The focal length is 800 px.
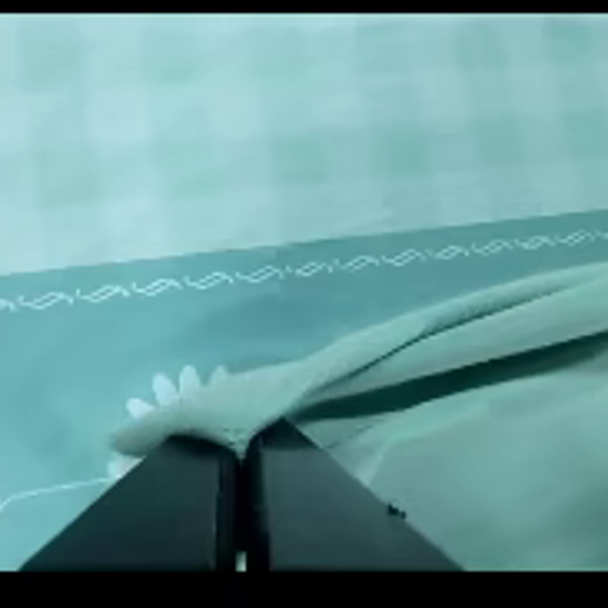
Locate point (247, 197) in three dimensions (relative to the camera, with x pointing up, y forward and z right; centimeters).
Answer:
(7.1, 53.4, -3.8)

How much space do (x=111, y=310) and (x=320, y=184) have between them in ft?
0.548

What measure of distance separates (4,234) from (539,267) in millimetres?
370

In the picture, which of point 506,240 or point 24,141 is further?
point 506,240

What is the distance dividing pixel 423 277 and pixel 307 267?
8.4 centimetres

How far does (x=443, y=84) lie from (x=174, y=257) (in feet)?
0.783

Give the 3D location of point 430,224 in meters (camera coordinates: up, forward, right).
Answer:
(0.056, 0.569, 0.088)

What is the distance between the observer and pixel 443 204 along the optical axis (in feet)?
1.882

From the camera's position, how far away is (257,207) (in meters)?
0.535

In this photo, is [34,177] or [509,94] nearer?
[34,177]

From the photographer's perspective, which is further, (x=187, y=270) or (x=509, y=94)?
(x=509, y=94)

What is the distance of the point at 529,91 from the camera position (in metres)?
0.608

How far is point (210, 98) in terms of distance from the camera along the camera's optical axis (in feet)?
1.769

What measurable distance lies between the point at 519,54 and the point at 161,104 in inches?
10.85

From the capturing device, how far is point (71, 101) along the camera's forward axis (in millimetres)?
512

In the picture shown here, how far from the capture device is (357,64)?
57.4 centimetres

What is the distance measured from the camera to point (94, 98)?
51.7cm

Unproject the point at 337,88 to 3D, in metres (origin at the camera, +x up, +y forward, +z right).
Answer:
(0.153, 0.566, 0.023)

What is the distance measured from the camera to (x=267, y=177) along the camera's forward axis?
0.540 meters

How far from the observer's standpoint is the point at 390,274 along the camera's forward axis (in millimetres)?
554

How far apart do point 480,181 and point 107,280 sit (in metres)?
0.275
